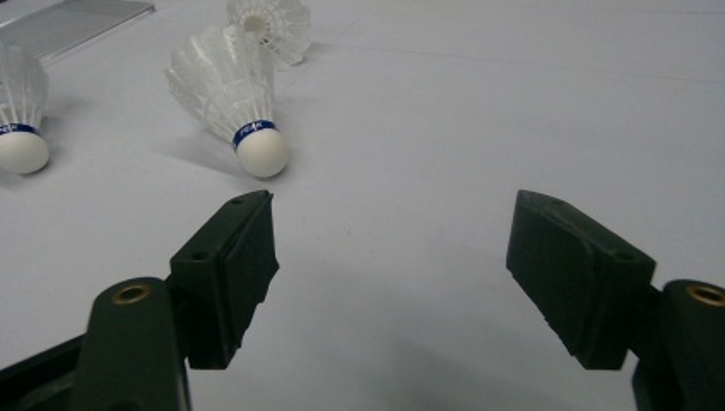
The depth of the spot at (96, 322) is 5.8 centimeters.
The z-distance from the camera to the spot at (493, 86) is 23.8 centimeters.
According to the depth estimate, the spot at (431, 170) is 18.8 centimeters from the camera.
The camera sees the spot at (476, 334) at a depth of 12.9 centimeters.
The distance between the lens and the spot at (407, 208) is 17.2 centimeters.
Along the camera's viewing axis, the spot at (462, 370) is 12.1 centimeters out.
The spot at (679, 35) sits 26.5 centimeters from the camera.
